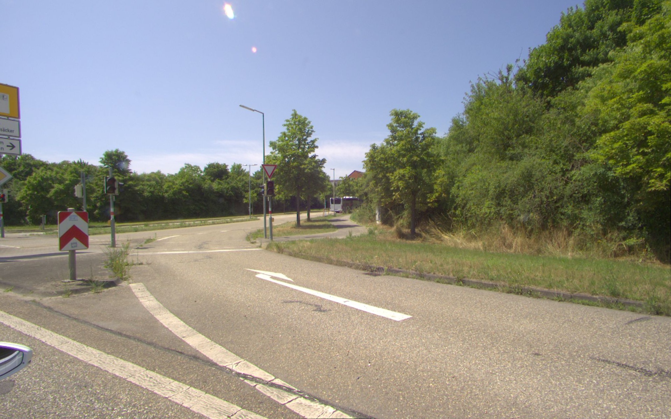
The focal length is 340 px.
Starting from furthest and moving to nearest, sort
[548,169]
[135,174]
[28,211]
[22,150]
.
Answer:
[135,174] > [28,211] > [22,150] > [548,169]

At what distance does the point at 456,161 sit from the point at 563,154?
6.12 m

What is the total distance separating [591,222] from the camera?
11.4m

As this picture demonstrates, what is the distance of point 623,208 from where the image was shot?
38.4 feet

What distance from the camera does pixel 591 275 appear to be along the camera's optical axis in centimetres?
695

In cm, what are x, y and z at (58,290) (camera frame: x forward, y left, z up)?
(647, 523, -136)

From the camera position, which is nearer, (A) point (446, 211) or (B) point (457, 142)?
(A) point (446, 211)

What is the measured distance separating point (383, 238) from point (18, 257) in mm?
14688

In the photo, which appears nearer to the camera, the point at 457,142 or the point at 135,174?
the point at 457,142

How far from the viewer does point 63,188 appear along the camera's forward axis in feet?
129

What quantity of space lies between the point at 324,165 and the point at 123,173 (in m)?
40.7

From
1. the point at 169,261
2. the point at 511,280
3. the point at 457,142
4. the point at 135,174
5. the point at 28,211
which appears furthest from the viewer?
the point at 135,174

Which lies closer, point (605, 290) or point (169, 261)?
point (605, 290)

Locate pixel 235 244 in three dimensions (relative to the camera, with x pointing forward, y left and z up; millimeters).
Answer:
(17083, 5017, -1381)

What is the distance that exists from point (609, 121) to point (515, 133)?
359 cm

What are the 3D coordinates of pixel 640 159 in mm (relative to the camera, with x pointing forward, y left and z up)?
(9445, -8373, 1494)

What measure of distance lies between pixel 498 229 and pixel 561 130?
4761mm

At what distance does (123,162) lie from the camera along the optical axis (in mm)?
54475

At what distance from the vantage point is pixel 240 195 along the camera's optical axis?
2953 inches

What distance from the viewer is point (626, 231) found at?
11201 mm

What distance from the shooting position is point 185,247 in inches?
630

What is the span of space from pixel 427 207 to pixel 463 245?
2812mm

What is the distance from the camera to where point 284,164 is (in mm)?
29412
